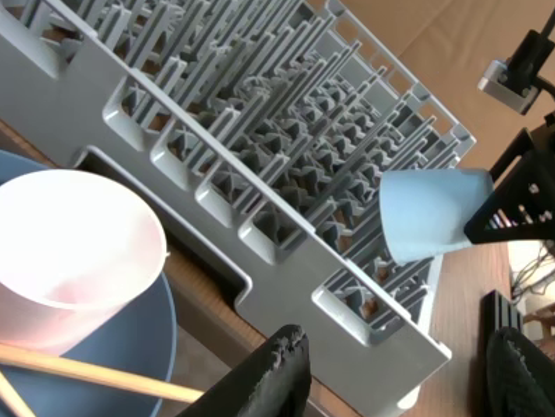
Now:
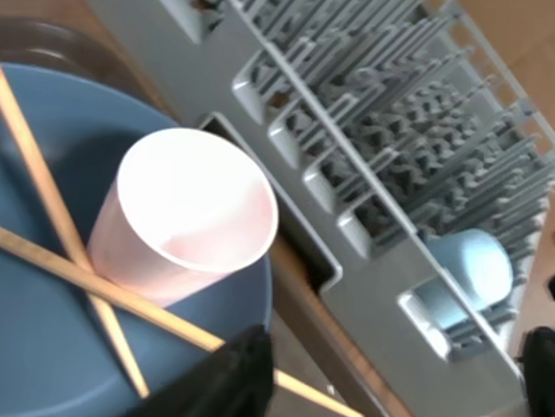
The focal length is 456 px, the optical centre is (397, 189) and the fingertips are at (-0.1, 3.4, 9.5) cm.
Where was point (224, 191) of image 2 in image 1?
[105, 227]
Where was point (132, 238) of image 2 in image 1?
[4, 294]
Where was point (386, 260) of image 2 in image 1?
[292, 263]
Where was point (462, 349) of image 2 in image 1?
[383, 331]
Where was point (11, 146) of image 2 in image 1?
out of view
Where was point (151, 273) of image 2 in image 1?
[35, 324]
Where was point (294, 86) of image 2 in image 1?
[168, 108]
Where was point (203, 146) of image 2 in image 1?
[72, 185]
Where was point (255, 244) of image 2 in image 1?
[146, 273]
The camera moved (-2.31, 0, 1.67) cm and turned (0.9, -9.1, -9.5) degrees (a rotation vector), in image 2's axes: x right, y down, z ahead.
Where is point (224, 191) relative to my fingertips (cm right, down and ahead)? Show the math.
Match in image 1: (105, 227)
Lens distortion: small, but the point shifts too little to triangulate reliably
Depth by eye ~ 24.1 cm
Right of the camera = (x - centre x) * depth / focal length = (224 - 397) * 24.1 / 456 = -9.1 cm
Down from the camera = (y - centre y) * depth / focal length = (191 - 189) * 24.1 / 456 = 0.1 cm
Offset = (right, down, depth) - fingertips = (-9.1, 0.1, 24.1) - (-0.1, 3.4, 9.5) = (-9.0, -3.3, 14.6) cm
Is that point where the fingertips would close? no
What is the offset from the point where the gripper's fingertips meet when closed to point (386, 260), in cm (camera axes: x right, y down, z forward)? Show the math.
Match in image 1: (292, 263)
Lens distortion: small
Corrected for the turn = (292, 263) rotated by (-0.9, 9.1, 9.5) degrees = (355, 256)
Parallax in x = 355 - 386 = -31 px
Pixels from centre = 355 - 397 = -42 px
Depth = (focal length * move right - pixels from centre * move ahead) / parallax = (456 * (-2.31) - (-42) * 1.67) / (-31) = (-1053.36 - (-70.14)) / (-31) = -983.22 / (-31) = 31.7 cm
Right of the camera = (x - centre x) * depth / focal length = (386 - 397) * 31.7 / 456 = -0.8 cm
Down from the camera = (y - centre y) * depth / focal length = (260 - 189) * 31.7 / 456 = 4.9 cm
Offset = (right, down, depth) - fingertips = (-0.8, 4.9, 31.7) - (-0.1, 3.4, 9.5) = (-0.7, 1.5, 22.2) cm
Is that point where the fingertips would close? no
